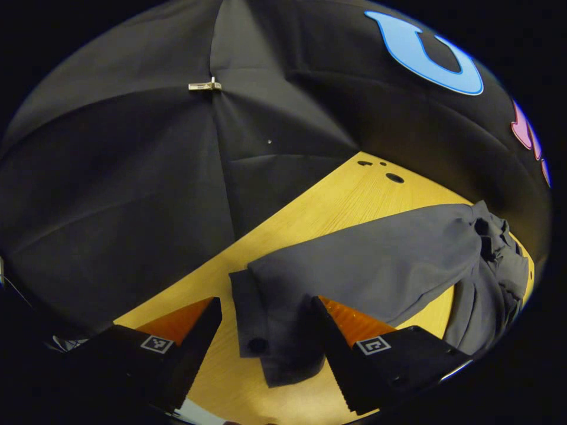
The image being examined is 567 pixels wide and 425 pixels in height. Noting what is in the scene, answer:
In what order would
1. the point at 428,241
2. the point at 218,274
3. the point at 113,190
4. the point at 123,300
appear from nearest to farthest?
the point at 218,274 → the point at 428,241 → the point at 113,190 → the point at 123,300

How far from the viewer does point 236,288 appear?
0.174m

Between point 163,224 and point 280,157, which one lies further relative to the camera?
point 280,157

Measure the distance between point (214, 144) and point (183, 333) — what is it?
540 mm

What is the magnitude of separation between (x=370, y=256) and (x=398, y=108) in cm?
46.1

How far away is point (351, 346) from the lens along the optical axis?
0.071 metres

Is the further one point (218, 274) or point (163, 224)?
point (163, 224)

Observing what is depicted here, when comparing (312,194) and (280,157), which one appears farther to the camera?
(280,157)

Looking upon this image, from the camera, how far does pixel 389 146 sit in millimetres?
492

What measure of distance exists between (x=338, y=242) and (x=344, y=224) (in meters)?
0.063

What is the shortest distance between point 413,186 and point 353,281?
0.397 m

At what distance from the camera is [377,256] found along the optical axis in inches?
8.43

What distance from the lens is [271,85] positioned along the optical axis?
455 millimetres

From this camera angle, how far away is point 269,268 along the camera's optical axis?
19.3 cm

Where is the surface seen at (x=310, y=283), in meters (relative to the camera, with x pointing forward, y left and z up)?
(0.182, -0.030, -0.083)

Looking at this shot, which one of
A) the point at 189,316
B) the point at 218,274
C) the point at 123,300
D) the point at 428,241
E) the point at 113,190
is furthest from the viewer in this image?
the point at 123,300

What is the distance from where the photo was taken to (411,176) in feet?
1.547

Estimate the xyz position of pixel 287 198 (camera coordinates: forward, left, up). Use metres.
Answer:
(0.662, -0.014, 0.058)

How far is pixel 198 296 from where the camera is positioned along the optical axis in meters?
0.164

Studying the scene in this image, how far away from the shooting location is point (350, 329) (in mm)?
91

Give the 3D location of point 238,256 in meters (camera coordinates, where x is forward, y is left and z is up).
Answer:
(0.217, 0.053, -0.060)

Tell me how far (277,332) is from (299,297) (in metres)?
0.046

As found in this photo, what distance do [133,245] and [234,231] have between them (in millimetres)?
356
